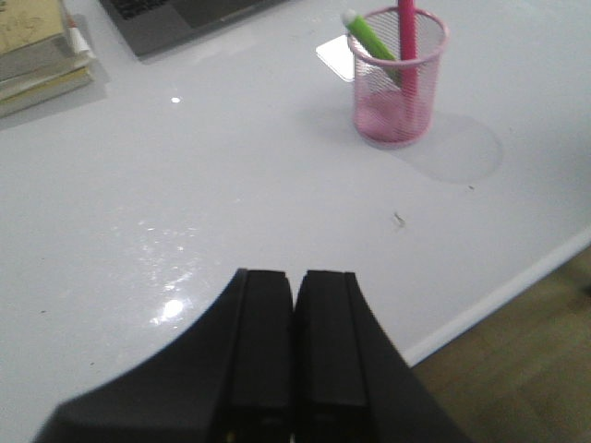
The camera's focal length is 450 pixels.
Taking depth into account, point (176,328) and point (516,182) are 0.32 meters apart.
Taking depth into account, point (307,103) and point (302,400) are 0.46 meters apart.
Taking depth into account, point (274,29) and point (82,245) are 0.37 meters apart.
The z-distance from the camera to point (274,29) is 0.61 meters.
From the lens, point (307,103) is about 0.51 meters away.
